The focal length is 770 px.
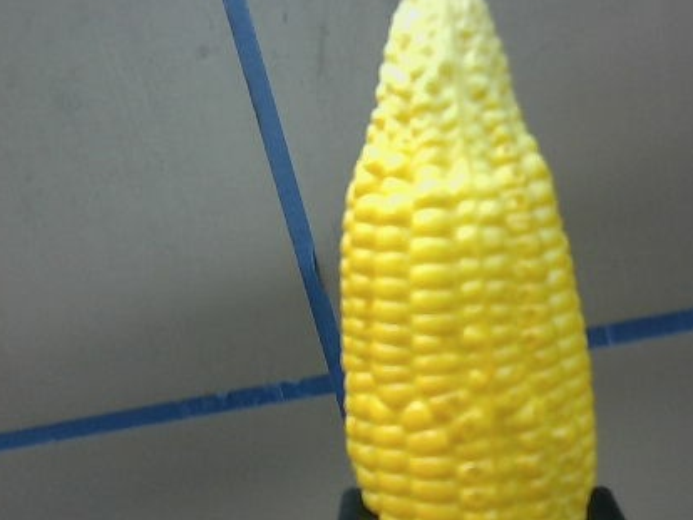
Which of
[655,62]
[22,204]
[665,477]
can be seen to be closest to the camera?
[655,62]

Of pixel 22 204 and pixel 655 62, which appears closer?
pixel 655 62

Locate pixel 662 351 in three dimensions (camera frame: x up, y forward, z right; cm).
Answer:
(-4.1, 33.0, 13.9)

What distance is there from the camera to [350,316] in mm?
134

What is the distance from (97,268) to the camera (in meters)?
0.392

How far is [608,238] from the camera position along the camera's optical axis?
1.066 ft

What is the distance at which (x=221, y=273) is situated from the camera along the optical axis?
1.233 ft

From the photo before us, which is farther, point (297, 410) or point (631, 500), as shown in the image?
point (297, 410)

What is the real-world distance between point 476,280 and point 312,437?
279mm

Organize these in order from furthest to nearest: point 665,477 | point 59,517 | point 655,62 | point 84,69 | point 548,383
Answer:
point 59,517
point 84,69
point 665,477
point 655,62
point 548,383

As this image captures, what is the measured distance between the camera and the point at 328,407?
0.378 m

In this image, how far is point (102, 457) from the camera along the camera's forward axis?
0.417 m

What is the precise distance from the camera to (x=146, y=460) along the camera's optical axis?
411 millimetres

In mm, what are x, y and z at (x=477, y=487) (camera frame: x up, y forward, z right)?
(-37, 124, 21)

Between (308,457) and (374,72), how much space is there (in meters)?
0.189

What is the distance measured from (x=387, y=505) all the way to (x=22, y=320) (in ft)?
1.074

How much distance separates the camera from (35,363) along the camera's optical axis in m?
0.415

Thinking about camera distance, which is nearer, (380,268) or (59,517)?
(380,268)

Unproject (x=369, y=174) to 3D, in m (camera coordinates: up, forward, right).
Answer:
(0.014, 0.129, 0.004)

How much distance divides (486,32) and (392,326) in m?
0.052

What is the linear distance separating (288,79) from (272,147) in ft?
0.104

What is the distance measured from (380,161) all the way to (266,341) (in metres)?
0.260

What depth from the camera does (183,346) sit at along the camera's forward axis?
39.0 cm
